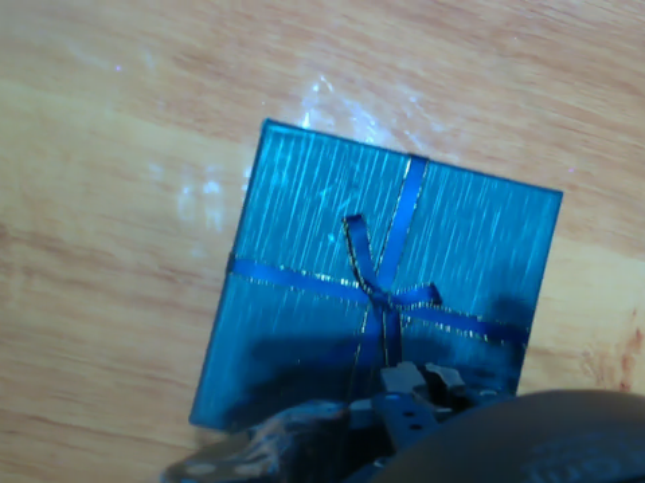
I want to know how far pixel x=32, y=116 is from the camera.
About 36.4 cm.
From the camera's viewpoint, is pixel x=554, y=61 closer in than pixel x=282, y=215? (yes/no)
No
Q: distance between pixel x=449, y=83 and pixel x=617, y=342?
~18.8 cm
